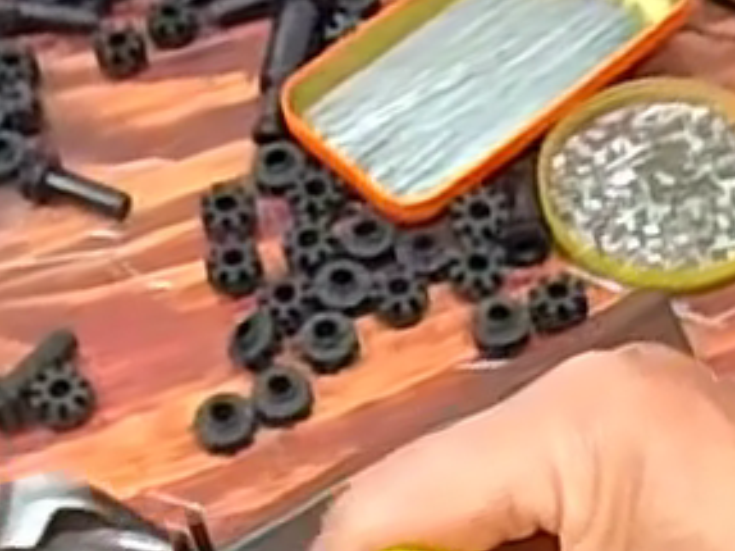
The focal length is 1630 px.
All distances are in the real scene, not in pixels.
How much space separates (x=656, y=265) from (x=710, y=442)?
0.943 ft

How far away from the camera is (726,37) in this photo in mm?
602

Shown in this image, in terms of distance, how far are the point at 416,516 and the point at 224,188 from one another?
31.7cm

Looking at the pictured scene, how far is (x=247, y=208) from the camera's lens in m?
0.565

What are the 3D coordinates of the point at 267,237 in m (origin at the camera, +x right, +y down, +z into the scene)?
(-0.034, -0.013, 0.557)

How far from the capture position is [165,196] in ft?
1.886

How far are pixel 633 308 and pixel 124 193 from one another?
0.604 feet

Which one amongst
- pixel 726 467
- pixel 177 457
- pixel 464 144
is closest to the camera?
pixel 726 467

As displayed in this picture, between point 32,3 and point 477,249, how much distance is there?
210 millimetres

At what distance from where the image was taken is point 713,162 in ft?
1.845

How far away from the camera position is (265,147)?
1.903ft

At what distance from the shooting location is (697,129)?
1.870ft

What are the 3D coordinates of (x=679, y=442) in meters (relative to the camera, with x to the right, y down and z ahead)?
(0.050, 0.026, 0.256)

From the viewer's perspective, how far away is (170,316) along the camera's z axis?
0.549m

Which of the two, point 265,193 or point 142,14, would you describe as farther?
point 142,14

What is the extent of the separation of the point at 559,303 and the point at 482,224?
0.042 meters

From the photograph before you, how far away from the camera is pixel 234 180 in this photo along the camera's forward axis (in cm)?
57.4

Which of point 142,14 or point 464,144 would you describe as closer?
point 464,144

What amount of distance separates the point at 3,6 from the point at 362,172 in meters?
0.168

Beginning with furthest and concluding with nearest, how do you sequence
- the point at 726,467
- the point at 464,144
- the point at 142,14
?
the point at 142,14 > the point at 464,144 > the point at 726,467

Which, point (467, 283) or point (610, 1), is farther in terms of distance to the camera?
point (610, 1)

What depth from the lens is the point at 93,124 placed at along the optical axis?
24.09 inches

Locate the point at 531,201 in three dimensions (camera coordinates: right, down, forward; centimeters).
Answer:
(5.6, -2.5, 55.3)
